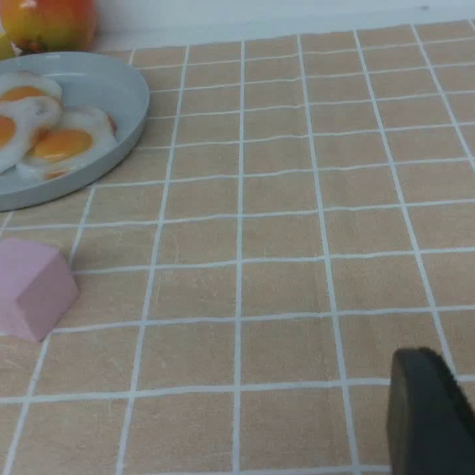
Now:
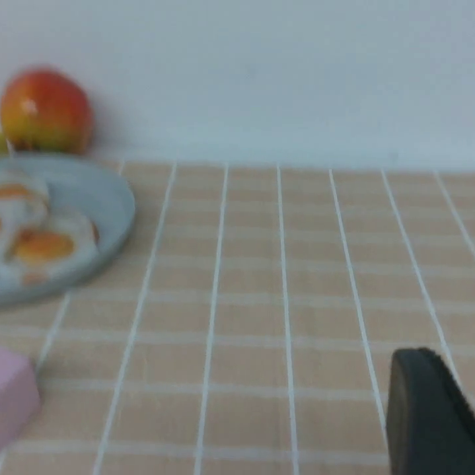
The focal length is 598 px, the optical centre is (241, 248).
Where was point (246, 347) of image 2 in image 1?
[277, 219]
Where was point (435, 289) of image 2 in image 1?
[474, 140]
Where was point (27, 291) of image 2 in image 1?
[50, 186]
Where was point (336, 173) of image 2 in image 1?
[361, 33]
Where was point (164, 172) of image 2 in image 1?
[177, 56]
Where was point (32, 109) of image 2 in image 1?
[31, 5]
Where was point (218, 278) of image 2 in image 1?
[242, 155]
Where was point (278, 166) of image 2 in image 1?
[298, 34]
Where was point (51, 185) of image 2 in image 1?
[61, 83]
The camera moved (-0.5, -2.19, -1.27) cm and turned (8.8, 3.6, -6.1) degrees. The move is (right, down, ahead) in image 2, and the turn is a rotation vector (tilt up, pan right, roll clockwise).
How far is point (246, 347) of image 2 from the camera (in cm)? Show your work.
In image 1: (277, 219)
Lens distortion: small
With the camera's turn undone = (277, 219) rotated by (-8.8, -3.6, 6.1) degrees = (237, 313)
Shift in y = 313 − 347 = -34 px
Pixels from centre = 313 − 248 = 65 px
Depth = (focal length × move down − pixels from centre × move ahead) / shift = (598 × (-2.19) − 65 × (-1.27)) / (-34) = (-1309.62 − (-82.55)) / (-34) = -1227.07 / (-34) = 36.1 cm
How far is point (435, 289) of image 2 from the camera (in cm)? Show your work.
In image 1: (474, 140)
Lens distortion: small
With the camera's turn undone = (474, 140) rotated by (-8.8, -3.6, 6.1) degrees = (434, 257)
Shift in y = 257 − 289 = -32 px
Pixels from centre = 257 − 248 = 9 px
Depth = (focal length × move down − pixels from centre × move ahead) / shift = (598 × (-2.19) − 9 × (-1.27)) / (-32) = (-1309.62 − (-11.43)) / (-32) = -1298.19 / (-32) = 40.6 cm
